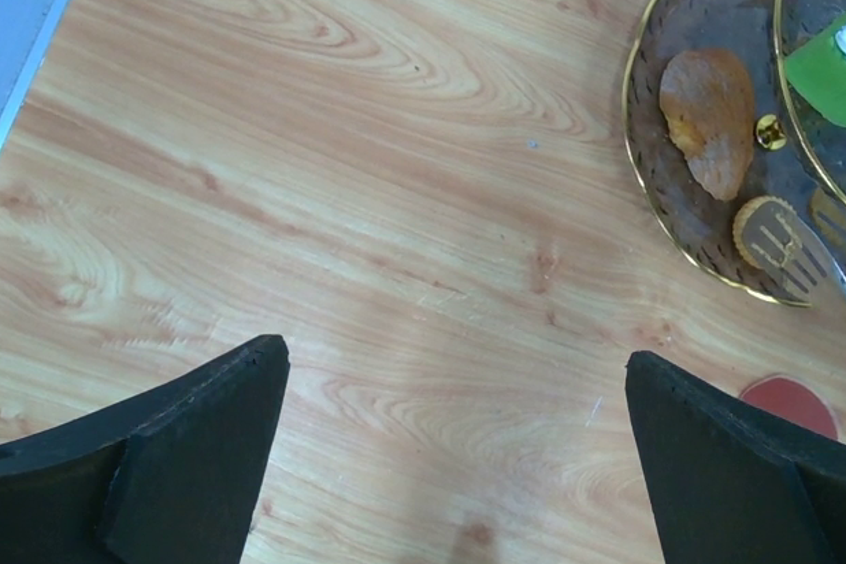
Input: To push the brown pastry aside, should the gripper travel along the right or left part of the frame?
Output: Right.
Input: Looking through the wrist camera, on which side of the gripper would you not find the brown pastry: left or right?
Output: Left.
